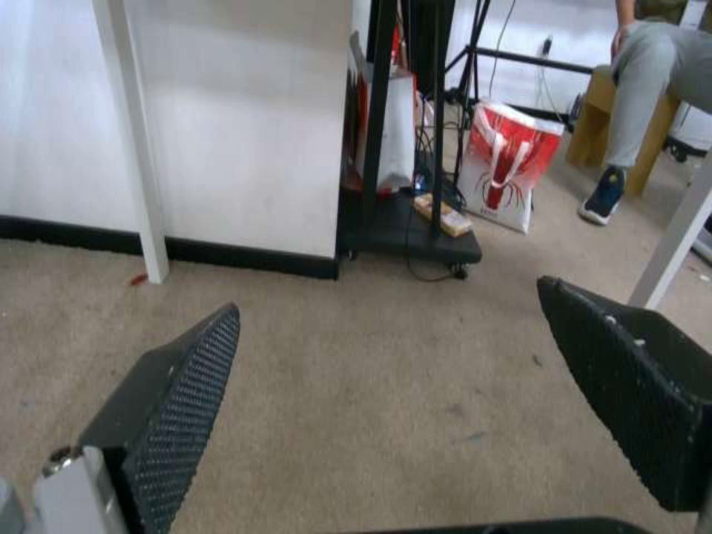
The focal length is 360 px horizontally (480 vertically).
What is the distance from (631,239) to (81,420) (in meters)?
1.797

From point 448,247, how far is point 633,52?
115.0 centimetres

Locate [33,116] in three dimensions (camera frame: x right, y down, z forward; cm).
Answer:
(-71.7, -26.3, 78.3)

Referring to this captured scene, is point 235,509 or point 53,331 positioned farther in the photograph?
point 53,331

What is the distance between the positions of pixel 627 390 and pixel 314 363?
0.702 metres

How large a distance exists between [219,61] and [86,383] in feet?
1.755

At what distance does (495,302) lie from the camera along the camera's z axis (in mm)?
1002

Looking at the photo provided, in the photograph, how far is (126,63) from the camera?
0.670 m

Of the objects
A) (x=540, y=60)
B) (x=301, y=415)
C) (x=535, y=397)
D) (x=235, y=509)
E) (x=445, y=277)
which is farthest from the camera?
(x=540, y=60)

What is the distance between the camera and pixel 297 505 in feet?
1.821

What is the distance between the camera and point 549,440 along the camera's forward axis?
2.317 ft

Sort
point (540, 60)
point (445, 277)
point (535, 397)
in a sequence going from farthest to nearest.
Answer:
point (540, 60) > point (445, 277) > point (535, 397)

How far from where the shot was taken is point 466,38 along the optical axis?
8.234 feet

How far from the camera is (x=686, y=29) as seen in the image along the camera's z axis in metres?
1.475

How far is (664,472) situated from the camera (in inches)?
2.92

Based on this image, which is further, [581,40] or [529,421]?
[581,40]

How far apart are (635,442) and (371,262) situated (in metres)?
0.970

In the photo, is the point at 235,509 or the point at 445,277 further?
the point at 445,277

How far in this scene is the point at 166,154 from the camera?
824 mm

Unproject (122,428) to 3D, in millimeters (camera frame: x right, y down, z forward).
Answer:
(-45, 22, 68)

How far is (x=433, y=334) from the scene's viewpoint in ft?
2.861

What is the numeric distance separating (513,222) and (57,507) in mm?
1422

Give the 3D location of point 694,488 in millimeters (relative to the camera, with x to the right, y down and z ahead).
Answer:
(66, 32, 71)
